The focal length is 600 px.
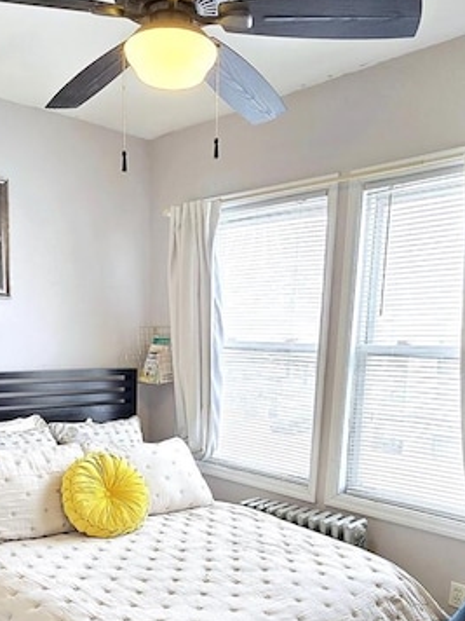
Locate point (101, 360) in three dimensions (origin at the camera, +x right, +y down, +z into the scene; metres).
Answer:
(-0.83, 0.34, 3.78)

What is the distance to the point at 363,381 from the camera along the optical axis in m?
2.96

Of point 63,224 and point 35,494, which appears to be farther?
point 63,224

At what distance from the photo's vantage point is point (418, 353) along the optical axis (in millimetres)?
2770

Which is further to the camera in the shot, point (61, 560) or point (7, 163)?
point (7, 163)

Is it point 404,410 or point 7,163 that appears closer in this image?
point 404,410

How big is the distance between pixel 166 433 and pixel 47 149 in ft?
5.85

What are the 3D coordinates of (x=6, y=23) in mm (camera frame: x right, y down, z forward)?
(-893, -1054, 2654)

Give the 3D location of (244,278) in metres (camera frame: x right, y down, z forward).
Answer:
(0.06, -0.13, 3.55)

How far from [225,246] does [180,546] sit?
1879mm

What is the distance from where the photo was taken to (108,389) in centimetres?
364

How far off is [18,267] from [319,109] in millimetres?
1739

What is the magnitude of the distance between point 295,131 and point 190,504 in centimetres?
193

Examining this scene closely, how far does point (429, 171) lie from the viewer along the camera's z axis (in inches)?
112

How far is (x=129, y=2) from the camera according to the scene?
1.82 m

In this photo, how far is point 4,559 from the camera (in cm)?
208

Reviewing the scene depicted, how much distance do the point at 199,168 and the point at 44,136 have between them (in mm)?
875

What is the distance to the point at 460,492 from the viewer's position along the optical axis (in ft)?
8.35

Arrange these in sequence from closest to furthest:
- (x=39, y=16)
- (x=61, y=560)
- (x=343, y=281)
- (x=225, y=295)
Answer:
(x=61, y=560), (x=39, y=16), (x=343, y=281), (x=225, y=295)

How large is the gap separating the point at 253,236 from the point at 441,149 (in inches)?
42.7

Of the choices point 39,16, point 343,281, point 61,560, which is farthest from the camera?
point 343,281

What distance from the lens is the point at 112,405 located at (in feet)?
12.0

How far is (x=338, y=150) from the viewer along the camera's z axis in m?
3.16
